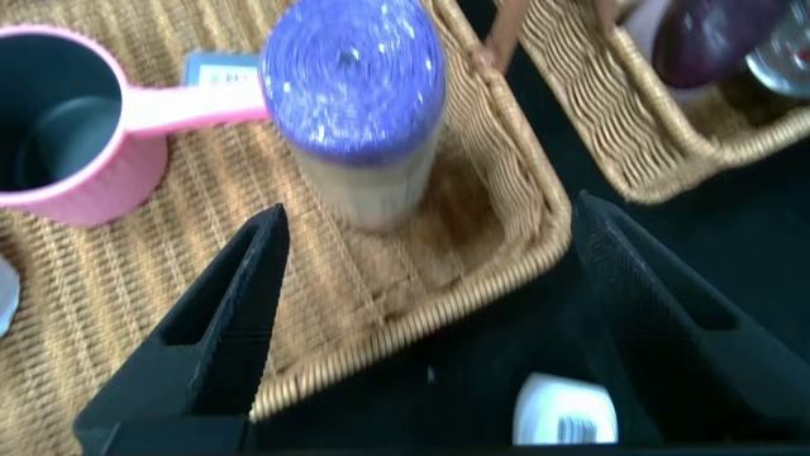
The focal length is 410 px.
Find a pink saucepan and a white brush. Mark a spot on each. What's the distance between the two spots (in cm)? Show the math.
Pink saucepan: at (63, 139), depth ≈ 22.8 cm
White brush: at (566, 412), depth ≈ 19.2 cm
Gap in the image plane ≈ 30.0 cm
Depth gap = 22.8 - 19.2 = 3.6 cm
Straight-line distance = √(gap in the image plane² + depth gap²) = √(30.0² + 3.6²) = 30.2 cm
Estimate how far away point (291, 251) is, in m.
0.231
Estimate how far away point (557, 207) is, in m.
0.181
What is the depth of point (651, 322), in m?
0.086
